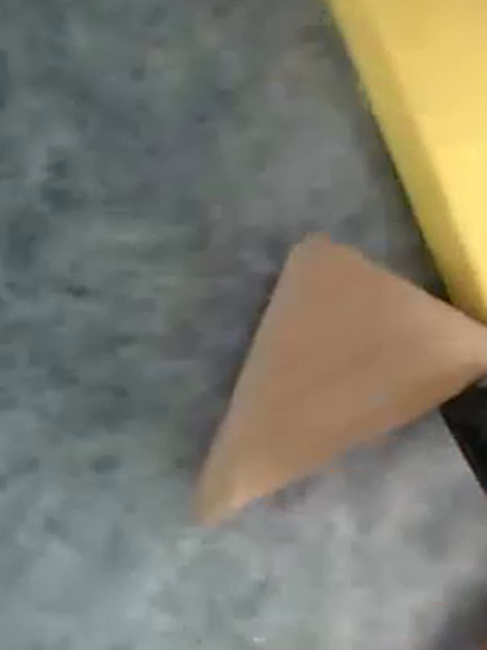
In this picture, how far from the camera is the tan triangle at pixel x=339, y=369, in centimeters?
The depth is 10.2 centimetres.
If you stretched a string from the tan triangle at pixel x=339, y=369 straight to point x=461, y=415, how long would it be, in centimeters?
2.0 centimetres or so.
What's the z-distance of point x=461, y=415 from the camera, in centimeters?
11.1 centimetres or so.
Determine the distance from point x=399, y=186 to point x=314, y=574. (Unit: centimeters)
5.0 centimetres
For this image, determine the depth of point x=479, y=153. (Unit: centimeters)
About 10.7 centimetres.
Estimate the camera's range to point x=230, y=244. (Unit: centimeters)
Looks like 10.8 centimetres.
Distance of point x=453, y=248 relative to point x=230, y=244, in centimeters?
approx 2.7 centimetres
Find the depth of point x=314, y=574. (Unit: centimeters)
11.3 centimetres or so.
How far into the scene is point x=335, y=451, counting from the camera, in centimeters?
10.7 centimetres from the camera.
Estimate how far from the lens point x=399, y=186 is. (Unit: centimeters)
Somewhere near 11.6 centimetres.
